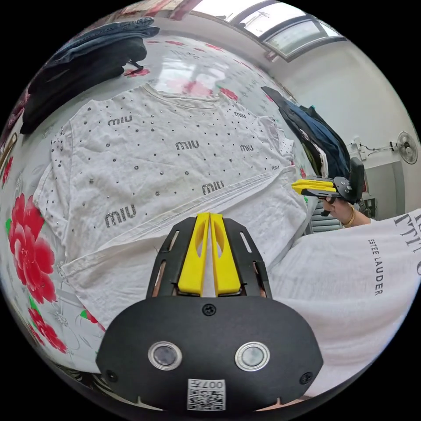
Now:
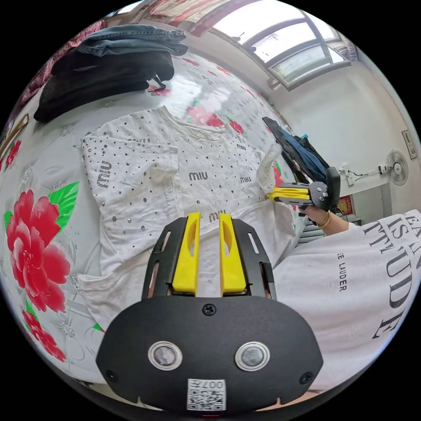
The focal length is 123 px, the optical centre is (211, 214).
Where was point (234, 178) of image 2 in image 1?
[233, 146]
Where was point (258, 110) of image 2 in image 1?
[256, 80]
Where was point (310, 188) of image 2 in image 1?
moved
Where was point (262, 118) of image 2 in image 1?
[261, 87]
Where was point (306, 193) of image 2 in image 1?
moved
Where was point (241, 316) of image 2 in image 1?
on the gripper
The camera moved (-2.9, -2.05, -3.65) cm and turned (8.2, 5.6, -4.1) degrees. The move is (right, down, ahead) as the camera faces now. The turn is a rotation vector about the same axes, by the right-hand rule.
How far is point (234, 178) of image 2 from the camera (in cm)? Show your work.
Same point in image 1: (233, 146)
Lens distortion: too large to triangulate
Depth ≈ 32.2 cm
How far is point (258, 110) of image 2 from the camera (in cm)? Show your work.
Same point in image 1: (256, 80)
Lens distortion: too large to triangulate
Depth ≈ 73.6 cm
